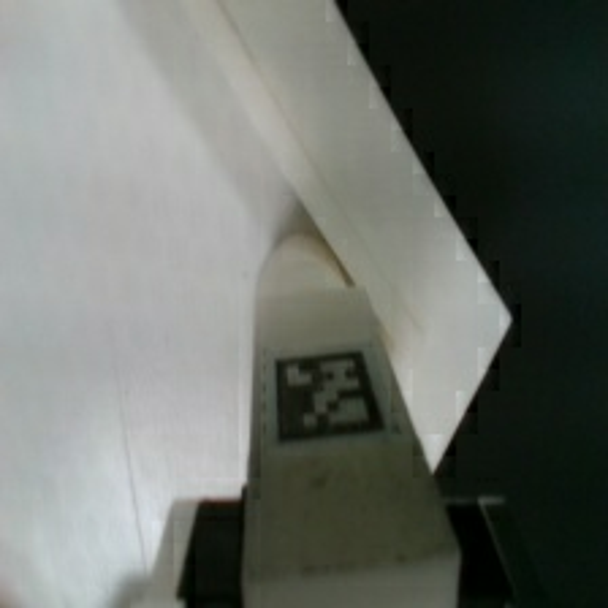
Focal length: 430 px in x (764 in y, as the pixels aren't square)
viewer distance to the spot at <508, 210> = 156 mm
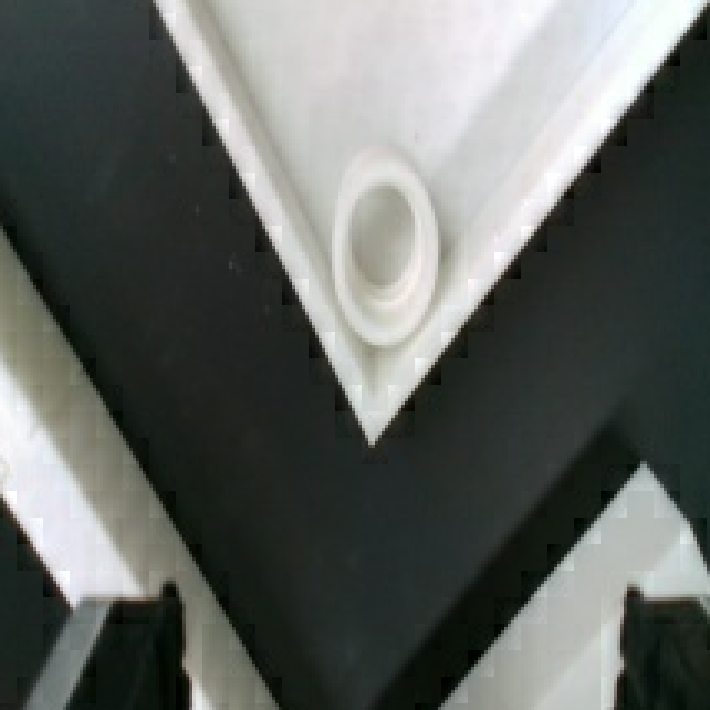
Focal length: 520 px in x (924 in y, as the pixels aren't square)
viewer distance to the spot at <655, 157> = 182 mm
